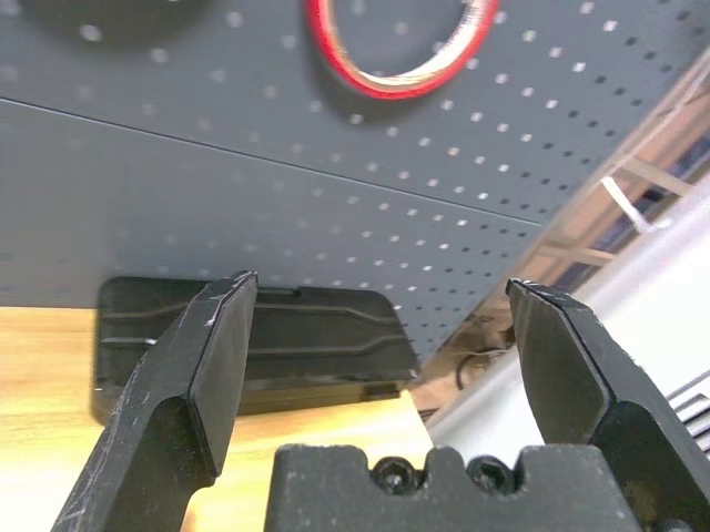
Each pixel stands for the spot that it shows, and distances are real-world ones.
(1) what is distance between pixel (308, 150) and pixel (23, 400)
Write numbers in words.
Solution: One hundred ninety-four millimetres
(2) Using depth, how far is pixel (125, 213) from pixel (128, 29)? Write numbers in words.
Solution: Ninety-two millimetres
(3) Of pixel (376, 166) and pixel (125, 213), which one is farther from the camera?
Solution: Pixel (376, 166)
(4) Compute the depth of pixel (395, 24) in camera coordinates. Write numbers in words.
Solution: Two hundred sixteen millimetres
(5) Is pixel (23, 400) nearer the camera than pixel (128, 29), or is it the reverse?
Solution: Pixel (128, 29)
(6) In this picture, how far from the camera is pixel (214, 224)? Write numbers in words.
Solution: Two hundred fifty-six millimetres
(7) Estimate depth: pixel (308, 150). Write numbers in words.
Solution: Two hundred forty-five millimetres
